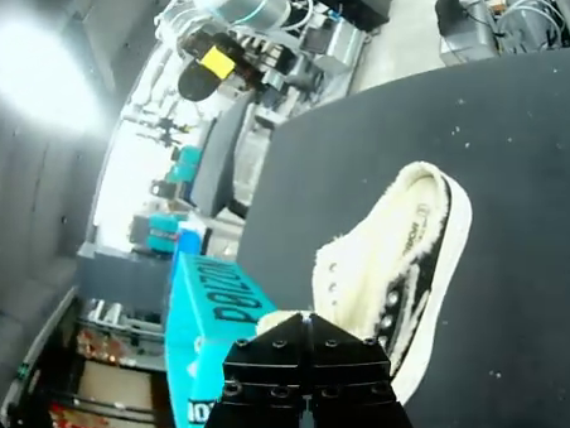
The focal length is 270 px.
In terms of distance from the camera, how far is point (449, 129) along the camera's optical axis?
0.240 m

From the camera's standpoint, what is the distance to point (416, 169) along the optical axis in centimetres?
21.7

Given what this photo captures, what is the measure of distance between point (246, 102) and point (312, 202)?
3.432ft

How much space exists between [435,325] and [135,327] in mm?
3845

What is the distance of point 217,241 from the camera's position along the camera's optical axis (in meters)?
1.388

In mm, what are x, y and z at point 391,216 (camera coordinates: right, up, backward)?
(96, -2, -227)

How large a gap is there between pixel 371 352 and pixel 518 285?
16.3 cm

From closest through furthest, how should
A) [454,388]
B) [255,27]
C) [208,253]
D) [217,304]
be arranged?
1. [454,388]
2. [217,304]
3. [255,27]
4. [208,253]

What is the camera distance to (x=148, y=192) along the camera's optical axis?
15.825 feet

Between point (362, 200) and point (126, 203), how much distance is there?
5.431m

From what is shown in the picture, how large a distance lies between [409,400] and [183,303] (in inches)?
23.95

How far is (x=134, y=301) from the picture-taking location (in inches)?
58.88

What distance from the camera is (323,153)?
1.513 feet

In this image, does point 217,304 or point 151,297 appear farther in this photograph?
point 151,297

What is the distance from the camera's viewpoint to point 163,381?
2.941m

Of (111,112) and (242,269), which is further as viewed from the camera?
(111,112)

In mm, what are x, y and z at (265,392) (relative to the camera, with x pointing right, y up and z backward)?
(-7, -55, -69)

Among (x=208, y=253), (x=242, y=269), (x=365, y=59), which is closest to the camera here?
(x=242, y=269)

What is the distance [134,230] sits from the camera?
174.8 cm

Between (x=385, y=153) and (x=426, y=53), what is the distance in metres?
1.423

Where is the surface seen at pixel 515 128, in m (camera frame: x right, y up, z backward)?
(0.210, 0.084, -0.168)

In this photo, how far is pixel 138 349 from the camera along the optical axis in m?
2.929

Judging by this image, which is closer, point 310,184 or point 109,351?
point 310,184
